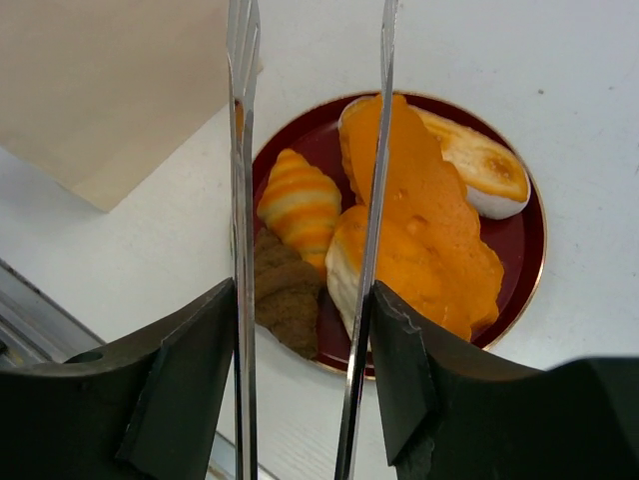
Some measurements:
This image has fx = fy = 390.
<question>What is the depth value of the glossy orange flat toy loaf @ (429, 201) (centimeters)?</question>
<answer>Around 33 centimeters.</answer>
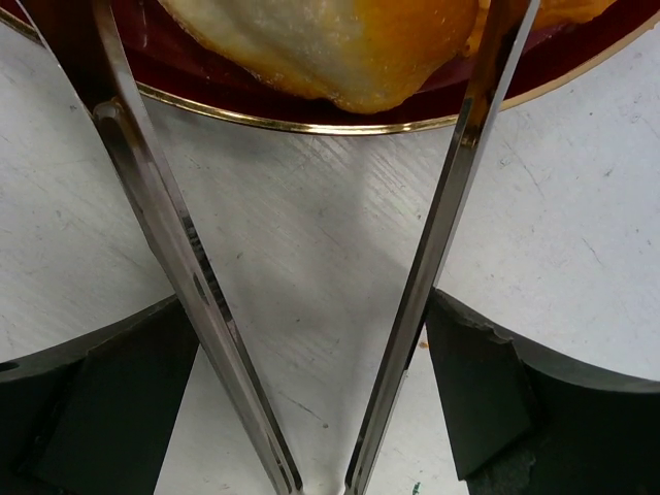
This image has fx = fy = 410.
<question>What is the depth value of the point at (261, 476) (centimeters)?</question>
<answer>Around 18 centimeters.</answer>
